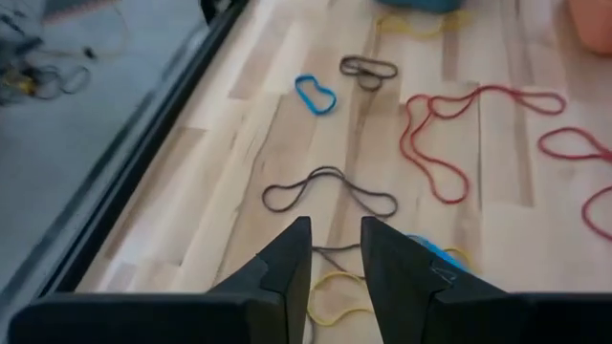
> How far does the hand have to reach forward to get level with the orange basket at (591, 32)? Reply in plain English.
For the fingertips to be even with the orange basket at (591, 32), the arm must advance 0.282 m.
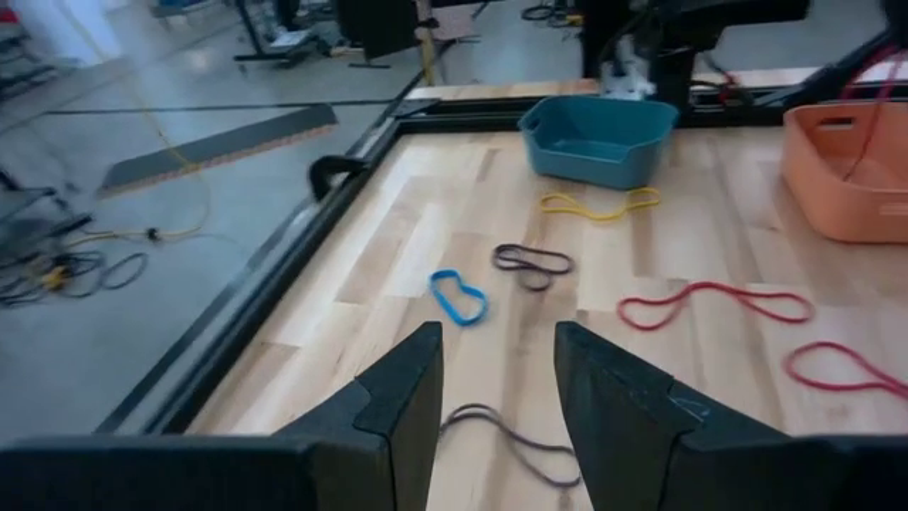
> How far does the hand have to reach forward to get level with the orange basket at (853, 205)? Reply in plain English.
For the fingertips to be even with the orange basket at (853, 205), the arm must advance 0.257 m.
